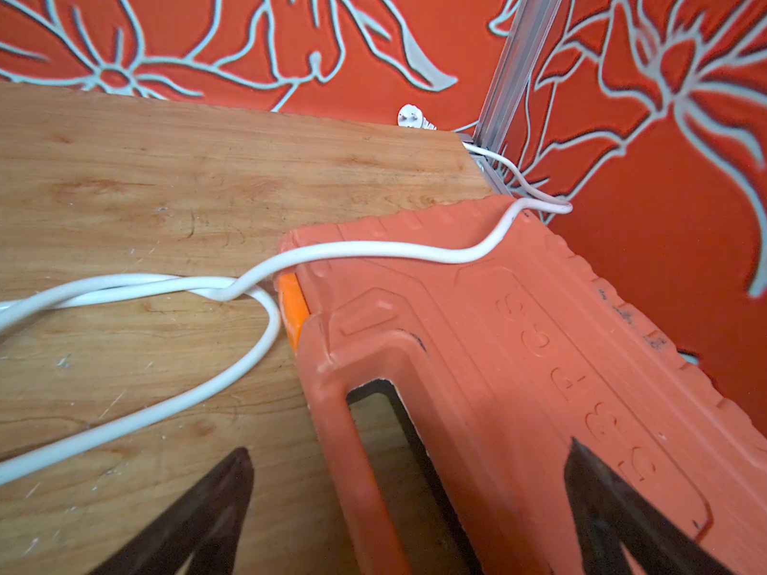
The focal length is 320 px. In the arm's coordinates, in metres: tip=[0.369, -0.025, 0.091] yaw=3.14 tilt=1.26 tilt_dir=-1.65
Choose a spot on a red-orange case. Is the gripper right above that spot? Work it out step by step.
Red-orange case: pixel (532, 348)
Going straight down, the gripper lands at: (390, 499)
Error right in the image ≈ 0.069 m
Error up in the image ≈ 0.063 m
Image right, in the arm's axes = (cos(yaw), sin(yaw)) = (cos(3.14), sin(3.14)) = (-1.000, 0.002)
Image up, in the arm's axes = (-sin(yaw), cos(yaw)) = (-0.002, -1.000)
Move = error right × image right + error up × image up = 0.069 × (-1.000, 0.002) + 0.063 × (-0.002, -1.000) = (-0.069, -0.063) m
New position = tip + move = (0.369, -0.025) + (-0.069, -0.063) = (0.300, -0.088) m
Length of the move = √((-0.069)² + (-0.063)²) = 0.093 m
Lined up (within 0.02 m)? 0.093 ≥ 0.02, so no
